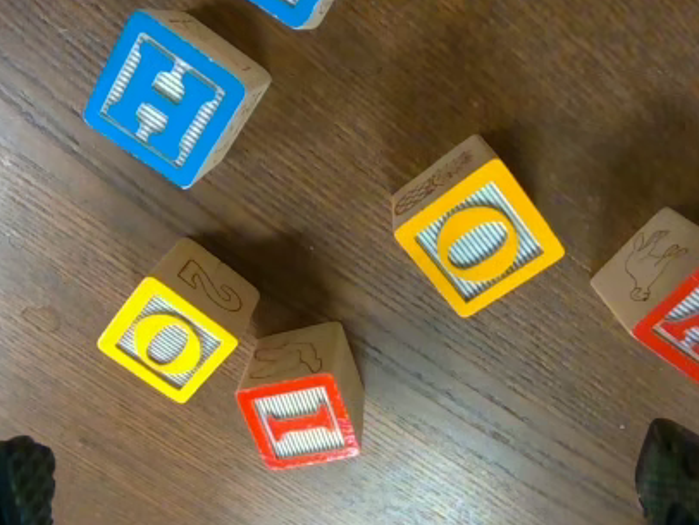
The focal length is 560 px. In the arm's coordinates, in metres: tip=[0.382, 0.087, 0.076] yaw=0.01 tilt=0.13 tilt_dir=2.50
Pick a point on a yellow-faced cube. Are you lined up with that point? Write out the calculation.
Yellow-faced cube: at (474, 234)
Where the gripper would land: (353, 277)
Offset right in the image: about 0.030 m
Offset up in the image: about 0.026 m
Image right, in the arm's axes = (cos(yaw), sin(yaw)) = (cos(0.01), sin(0.01)) = (1.000, 0.010)
Image up, in the arm's axes = (-sin(yaw), cos(yaw)) = (-0.010, 1.000)
Move = offset right * image right + offset up * image up = 0.030 * (1.000, 0.010) + 0.026 * (-0.010, 1.000) = (0.030, 0.026) m
Goal = tip + move = (0.382, 0.087) + (0.030, 0.026) = (0.412, 0.113) m
Distance to move = sqrt(0.030^2 + 0.026^2) = 0.040 m
Lined up (within 0.02 m)? 0.040 >= 0.02, so no
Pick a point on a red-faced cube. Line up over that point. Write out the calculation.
Red-faced cube: at (302, 393)
Where the gripper would land: (353, 277)
Offset right in the image: about -0.011 m
Offset up in the image: about -0.023 m
Image right, in the arm's axes = (cos(yaw), sin(yaw)) = (cos(0.01), sin(0.01)) = (1.000, 0.010)
Image up, in the arm's axes = (-sin(yaw), cos(yaw)) = (-0.010, 1.000)
Move = offset right * image right + offset up * image up = -0.011 * (1.000, 0.010) + (-0.023) * (-0.010, 1.000) = (-0.011, -0.023) m
Goal = tip + move = (0.382, 0.087) + (-0.011, -0.023) = (0.371, 0.064) m
Distance to move = sqrt((-0.011)^2 + (-0.023)^2) = 0.025 m
Lined up already (within 0.02 m)? 0.025 >= 0.02, so no
